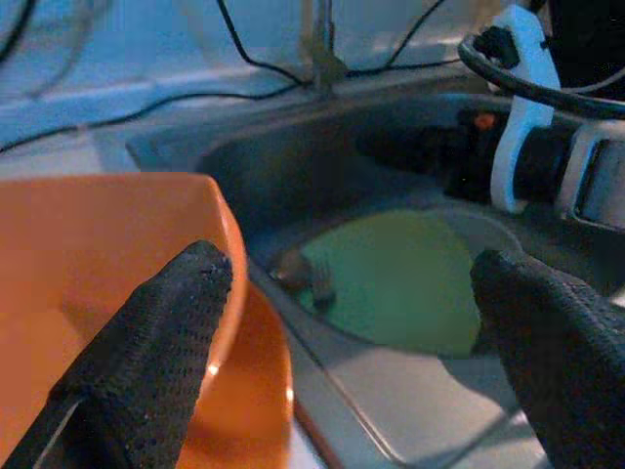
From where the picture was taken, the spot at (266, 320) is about 0.193 metres away.
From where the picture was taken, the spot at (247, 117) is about 0.471 metres away.
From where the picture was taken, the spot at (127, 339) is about 0.064 metres away.
